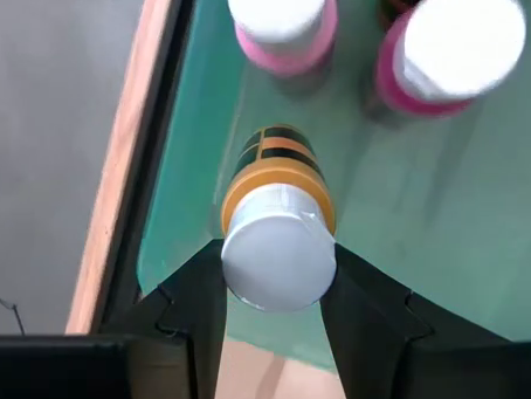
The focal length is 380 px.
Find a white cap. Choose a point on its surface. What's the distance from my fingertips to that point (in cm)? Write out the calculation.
Where the fingertips would meet: pixel (274, 266), depth ≈ 11.0 cm
White cap: pixel (278, 245), depth ≈ 8.9 cm
Forward = object depth − fingertip depth = 8.9 − 11.0 = -2.1 cm
Right of the fingertips ≈ -0.1 cm
Down from the fingertips ≈ -0.8 cm
Distance = √(forward² + right² + down²) = √((-2.1)² + (-0.1)² + (-0.8)²) = 2.2 cm
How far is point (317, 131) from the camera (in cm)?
19.9
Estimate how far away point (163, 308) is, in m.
0.067
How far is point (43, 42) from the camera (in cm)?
115.9
